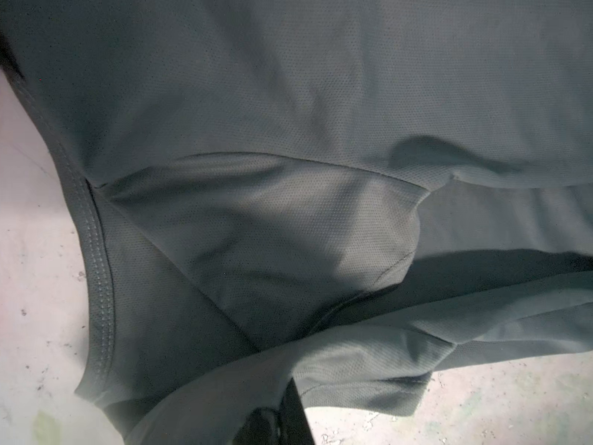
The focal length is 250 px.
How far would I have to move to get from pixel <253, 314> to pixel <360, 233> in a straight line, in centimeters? Around 8.6 cm.
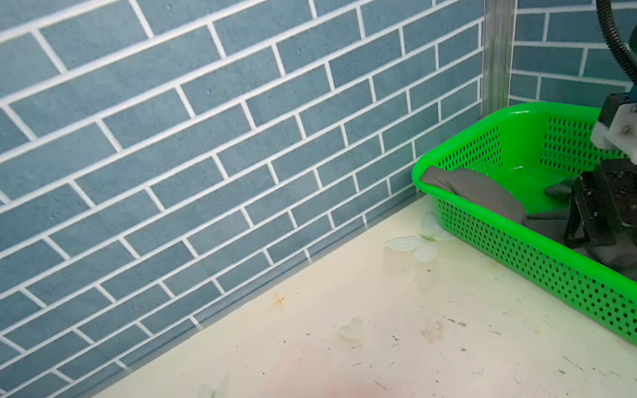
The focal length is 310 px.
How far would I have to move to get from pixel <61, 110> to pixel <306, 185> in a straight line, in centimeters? Around 30.1 cm.
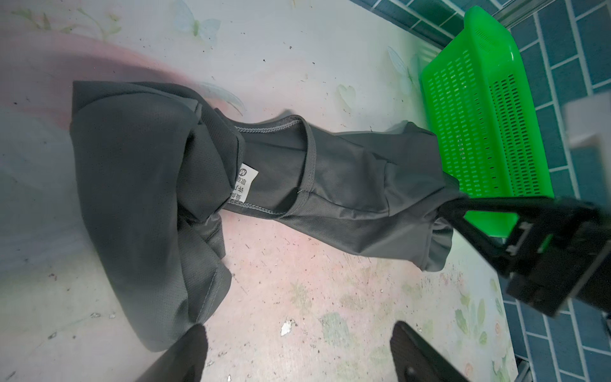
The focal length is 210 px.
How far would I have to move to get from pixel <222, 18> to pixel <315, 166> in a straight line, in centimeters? Around 16.9 cm.
